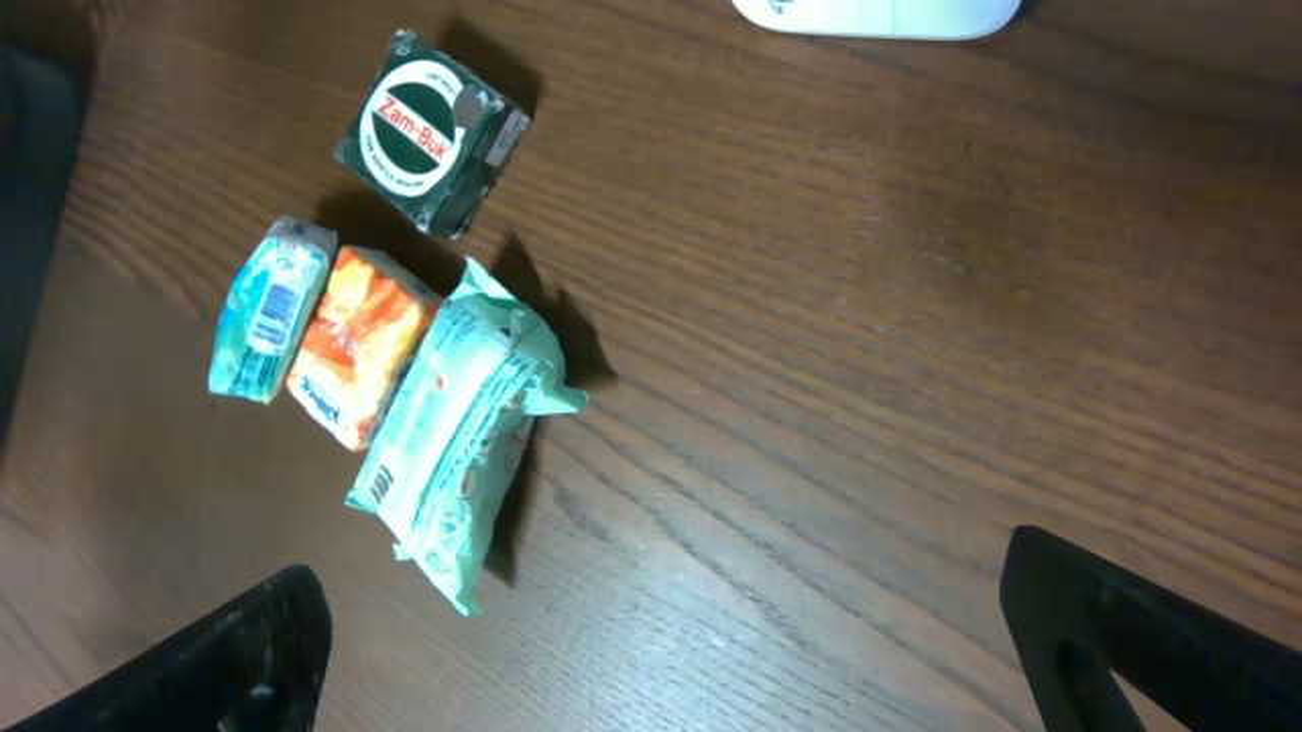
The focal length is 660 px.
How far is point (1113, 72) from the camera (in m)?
0.19
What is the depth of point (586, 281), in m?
0.26
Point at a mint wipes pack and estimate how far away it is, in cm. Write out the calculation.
Location: (485, 377)
Opposite edges: (407, 559), (534, 313)
Apparent size = √((534 - 407)² + (559 - 313)²) = 277 px
True size ≈ 11.0 cm
Depth = focal length · true size / apparent size = 660 · 11.0 / 277 = 26.2 cm
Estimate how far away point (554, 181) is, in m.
0.27
